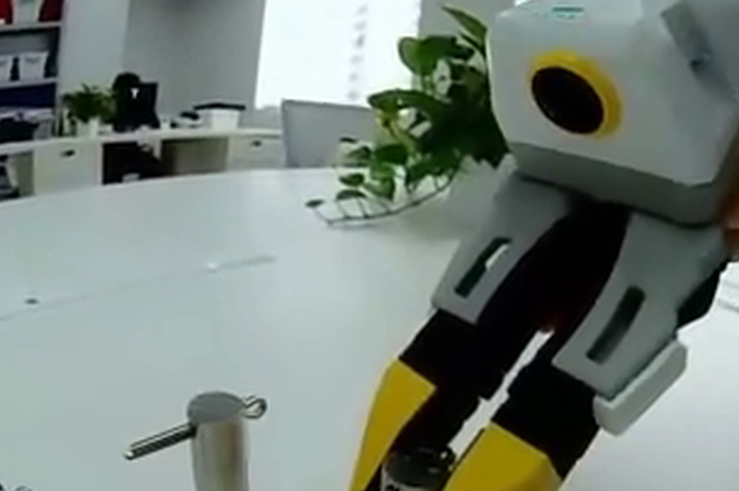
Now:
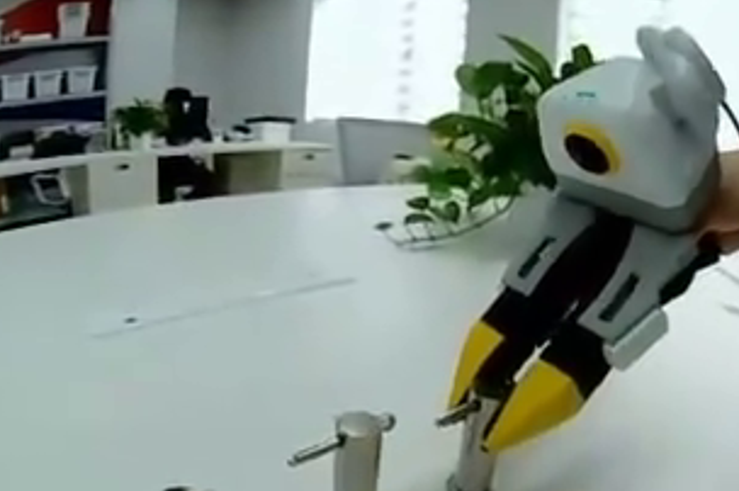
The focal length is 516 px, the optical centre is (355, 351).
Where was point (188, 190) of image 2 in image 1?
[134, 177]
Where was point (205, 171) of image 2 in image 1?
[152, 158]
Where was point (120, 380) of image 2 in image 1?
[9, 364]
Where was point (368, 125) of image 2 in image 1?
[314, 108]
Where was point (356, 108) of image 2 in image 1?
[304, 93]
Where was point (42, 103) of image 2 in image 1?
out of view
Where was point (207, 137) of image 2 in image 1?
[155, 123]
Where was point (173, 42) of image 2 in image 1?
[126, 28]
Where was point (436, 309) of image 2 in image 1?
[364, 289]
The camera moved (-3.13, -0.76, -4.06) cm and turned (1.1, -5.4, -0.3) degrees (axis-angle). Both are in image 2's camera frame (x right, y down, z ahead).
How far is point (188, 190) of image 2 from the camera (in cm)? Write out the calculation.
In image 1: (134, 177)
Lens distortion: too large to triangulate
Estimated depth ≈ 393.9 cm
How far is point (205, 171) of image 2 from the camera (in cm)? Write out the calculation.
In image 1: (152, 158)
Lens distortion: too large to triangulate
Estimated depth ≈ 399.1 cm
